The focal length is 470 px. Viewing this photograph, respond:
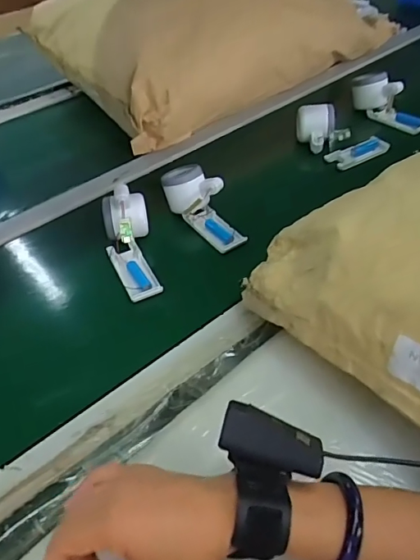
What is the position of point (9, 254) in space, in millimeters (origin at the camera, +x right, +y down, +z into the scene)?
(-273, -34, 628)

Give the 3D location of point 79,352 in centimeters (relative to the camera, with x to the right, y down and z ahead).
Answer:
(-15.8, 8.9, 56.4)

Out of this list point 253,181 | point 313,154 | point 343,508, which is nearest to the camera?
point 343,508

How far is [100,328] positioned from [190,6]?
0.518 metres

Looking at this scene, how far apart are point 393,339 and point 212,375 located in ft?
0.591

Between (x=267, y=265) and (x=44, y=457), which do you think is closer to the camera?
(x=44, y=457)

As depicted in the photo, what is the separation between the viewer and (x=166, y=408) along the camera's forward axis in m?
0.449

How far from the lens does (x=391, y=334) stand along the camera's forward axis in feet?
1.242

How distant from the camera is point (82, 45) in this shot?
0.817 meters

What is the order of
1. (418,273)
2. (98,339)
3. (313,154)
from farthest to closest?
1. (313,154)
2. (98,339)
3. (418,273)

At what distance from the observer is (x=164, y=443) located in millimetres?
415

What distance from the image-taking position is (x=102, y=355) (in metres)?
0.555

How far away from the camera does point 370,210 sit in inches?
16.44

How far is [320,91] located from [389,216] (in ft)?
2.125

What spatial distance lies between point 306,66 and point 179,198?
426 millimetres

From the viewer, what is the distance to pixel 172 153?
2.597 feet

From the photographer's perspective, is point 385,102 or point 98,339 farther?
point 385,102

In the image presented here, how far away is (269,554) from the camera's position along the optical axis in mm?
293

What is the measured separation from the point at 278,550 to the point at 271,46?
0.770 m

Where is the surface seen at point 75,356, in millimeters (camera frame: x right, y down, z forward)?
(-163, 92, 558)

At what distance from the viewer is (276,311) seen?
0.469 metres

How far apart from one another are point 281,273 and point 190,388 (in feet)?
0.477

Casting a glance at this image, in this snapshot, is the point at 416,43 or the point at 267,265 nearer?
the point at 267,265
